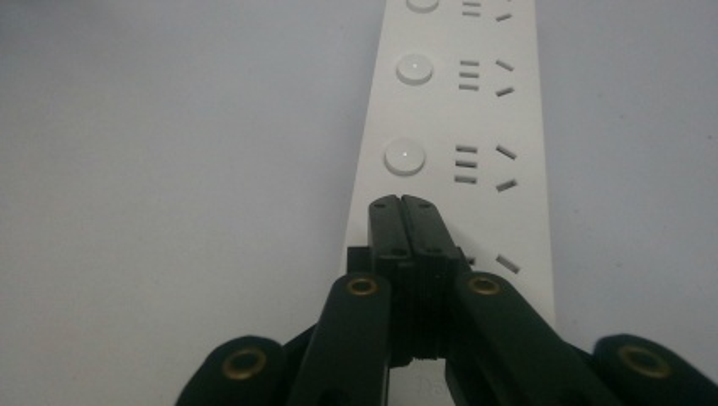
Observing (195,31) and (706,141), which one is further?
(195,31)

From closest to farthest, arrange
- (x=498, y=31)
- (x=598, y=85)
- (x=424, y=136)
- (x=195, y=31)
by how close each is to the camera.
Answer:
(x=424, y=136) < (x=498, y=31) < (x=598, y=85) < (x=195, y=31)

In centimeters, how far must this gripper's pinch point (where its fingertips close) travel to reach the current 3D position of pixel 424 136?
5.3

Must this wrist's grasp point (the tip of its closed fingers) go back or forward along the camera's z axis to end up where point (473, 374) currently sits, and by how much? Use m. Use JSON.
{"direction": "back", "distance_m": 0.048}

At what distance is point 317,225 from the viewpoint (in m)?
0.163

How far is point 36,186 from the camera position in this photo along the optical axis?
0.175 m

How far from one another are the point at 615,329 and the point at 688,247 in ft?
0.169

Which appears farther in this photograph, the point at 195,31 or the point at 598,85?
the point at 195,31

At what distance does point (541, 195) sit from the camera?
0.442ft

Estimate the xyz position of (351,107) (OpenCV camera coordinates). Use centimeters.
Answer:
(-0.4, -4.9, 19.1)

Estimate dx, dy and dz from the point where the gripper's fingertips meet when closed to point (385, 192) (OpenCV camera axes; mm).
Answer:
(1, -11, 27)

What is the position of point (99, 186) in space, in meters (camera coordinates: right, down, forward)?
(-0.124, -0.007, 0.174)

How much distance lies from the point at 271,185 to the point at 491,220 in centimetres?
9.9

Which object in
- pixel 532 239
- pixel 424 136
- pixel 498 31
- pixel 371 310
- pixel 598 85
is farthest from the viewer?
pixel 598 85

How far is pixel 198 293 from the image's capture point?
15.2 centimetres

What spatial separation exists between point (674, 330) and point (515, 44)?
0.134 m

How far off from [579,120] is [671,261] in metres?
0.075

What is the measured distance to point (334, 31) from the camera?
21.4cm

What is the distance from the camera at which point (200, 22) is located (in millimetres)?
220

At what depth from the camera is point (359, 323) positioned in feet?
0.199

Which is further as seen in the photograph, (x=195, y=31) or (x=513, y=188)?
(x=195, y=31)

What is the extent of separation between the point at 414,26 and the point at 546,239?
11.5cm

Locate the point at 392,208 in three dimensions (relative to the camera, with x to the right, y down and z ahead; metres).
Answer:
(0.009, 0.002, 0.096)

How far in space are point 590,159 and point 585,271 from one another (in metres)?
0.056

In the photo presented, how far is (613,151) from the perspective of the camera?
176mm

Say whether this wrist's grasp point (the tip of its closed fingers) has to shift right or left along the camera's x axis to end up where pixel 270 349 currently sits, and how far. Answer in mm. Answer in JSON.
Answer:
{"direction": "left", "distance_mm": 23}

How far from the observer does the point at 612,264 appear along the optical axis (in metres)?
0.153
